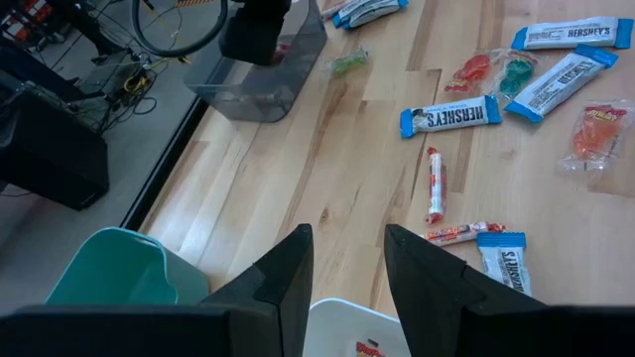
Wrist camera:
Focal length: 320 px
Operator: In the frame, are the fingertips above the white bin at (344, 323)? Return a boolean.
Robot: True
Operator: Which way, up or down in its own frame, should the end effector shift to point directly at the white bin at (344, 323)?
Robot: Down
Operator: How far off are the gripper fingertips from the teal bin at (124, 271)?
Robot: 36.5cm
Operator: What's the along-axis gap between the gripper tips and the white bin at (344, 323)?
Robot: 8.1cm
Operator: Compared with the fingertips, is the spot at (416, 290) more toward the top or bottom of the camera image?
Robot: Bottom
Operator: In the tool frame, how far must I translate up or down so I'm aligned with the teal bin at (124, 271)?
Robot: 17.0cm down
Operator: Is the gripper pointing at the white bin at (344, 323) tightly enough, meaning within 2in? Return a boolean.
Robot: False
